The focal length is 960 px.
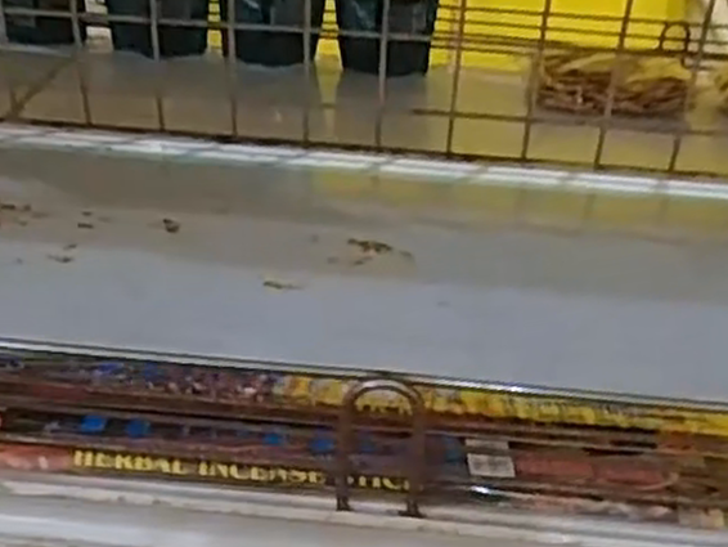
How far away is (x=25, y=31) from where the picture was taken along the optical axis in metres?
1.041

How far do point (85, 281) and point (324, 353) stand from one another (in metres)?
0.135

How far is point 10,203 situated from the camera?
55.0 centimetres

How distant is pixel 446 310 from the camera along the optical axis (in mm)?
465

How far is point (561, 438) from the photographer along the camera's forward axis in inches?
14.28

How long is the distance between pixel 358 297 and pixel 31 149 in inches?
10.60

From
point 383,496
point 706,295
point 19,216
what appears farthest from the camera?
point 19,216

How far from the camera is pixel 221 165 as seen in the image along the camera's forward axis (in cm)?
60.4

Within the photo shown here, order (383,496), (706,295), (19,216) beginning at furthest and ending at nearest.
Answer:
(19,216), (706,295), (383,496)

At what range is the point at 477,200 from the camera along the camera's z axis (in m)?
0.571

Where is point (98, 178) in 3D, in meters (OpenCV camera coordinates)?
(-0.160, -0.057, 0.583)

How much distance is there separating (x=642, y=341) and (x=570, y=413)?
3.81 inches

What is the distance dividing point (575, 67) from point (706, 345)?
1.724ft

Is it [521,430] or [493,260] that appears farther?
[493,260]

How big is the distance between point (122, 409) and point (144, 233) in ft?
0.585

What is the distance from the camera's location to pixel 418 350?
0.430 metres

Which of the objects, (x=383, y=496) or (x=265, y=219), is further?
(x=265, y=219)

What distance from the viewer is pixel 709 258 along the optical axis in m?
0.527

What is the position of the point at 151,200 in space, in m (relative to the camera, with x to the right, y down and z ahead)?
(-0.123, -0.042, 0.560)

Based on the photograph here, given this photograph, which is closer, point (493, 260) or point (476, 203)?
point (493, 260)

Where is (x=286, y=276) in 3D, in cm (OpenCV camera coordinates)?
(-4.0, 0.2, 48.9)

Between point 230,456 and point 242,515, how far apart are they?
0.072 ft

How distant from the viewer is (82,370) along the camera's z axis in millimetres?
385
